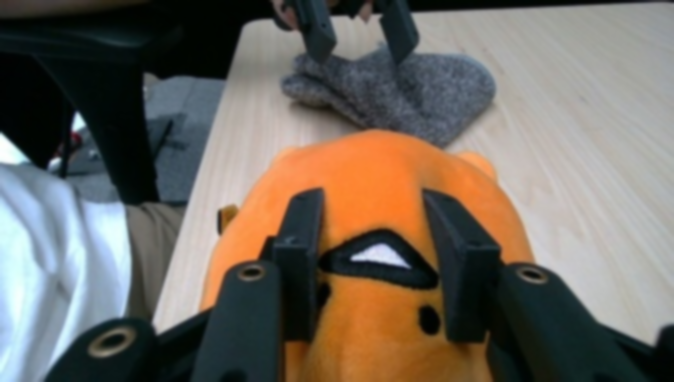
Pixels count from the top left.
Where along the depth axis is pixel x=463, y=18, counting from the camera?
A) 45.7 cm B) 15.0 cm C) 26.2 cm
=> A) 45.7 cm
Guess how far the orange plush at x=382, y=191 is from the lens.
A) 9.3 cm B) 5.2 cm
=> A) 9.3 cm
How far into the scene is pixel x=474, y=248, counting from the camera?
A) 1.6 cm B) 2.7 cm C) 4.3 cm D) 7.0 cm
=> D) 7.0 cm
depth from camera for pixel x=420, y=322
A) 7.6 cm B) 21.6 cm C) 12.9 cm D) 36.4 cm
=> A) 7.6 cm
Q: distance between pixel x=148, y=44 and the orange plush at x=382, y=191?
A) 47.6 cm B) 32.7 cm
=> B) 32.7 cm
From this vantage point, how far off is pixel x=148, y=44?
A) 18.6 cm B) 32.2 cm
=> B) 32.2 cm
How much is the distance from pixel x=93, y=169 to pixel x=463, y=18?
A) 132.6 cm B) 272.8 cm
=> A) 132.6 cm
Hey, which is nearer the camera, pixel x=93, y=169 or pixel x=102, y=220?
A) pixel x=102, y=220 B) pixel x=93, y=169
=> A) pixel x=102, y=220
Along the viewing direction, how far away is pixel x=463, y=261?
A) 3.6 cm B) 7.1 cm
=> B) 7.1 cm
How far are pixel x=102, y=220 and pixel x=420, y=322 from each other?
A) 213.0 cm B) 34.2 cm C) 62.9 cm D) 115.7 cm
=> B) 34.2 cm
